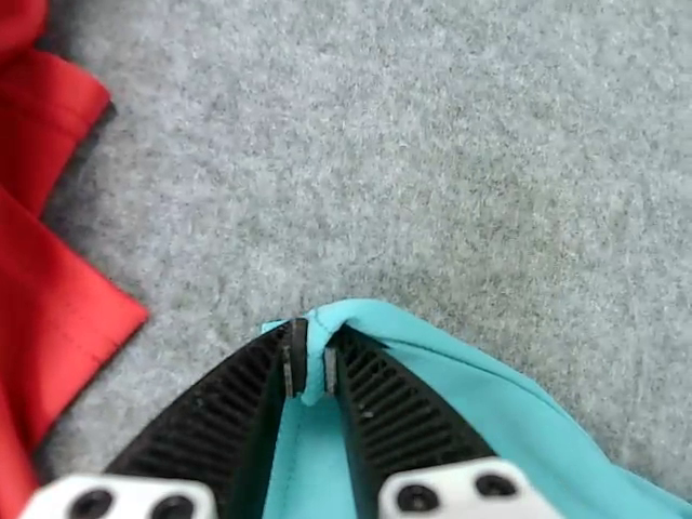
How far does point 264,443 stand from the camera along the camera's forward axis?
0.10m

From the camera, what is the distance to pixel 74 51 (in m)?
0.17

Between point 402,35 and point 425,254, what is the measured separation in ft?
0.28

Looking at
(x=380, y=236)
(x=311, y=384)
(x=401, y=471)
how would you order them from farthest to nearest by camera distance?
(x=380, y=236) → (x=311, y=384) → (x=401, y=471)

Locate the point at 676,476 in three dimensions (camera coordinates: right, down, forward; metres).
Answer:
(0.123, 0.079, 0.174)

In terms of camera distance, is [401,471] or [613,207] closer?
[401,471]

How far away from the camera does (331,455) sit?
0.14 m

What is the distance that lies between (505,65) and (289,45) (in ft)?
0.28

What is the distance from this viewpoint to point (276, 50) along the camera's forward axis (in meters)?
0.18

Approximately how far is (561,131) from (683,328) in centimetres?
8.8

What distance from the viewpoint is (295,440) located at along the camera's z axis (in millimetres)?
137

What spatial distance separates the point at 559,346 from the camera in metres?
0.18

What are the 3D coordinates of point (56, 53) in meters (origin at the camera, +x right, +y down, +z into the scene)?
(-0.092, -0.067, 0.165)

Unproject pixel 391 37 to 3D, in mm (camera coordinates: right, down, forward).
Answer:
(23, -82, 187)

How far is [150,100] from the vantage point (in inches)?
6.62

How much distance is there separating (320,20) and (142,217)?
0.320 feet

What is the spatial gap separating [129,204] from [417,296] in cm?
10.1

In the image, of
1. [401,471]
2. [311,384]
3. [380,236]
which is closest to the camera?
[401,471]

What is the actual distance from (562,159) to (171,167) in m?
0.14

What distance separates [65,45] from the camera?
16.6cm

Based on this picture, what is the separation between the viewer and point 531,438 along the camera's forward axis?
0.489ft

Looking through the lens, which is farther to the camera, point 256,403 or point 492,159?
point 492,159
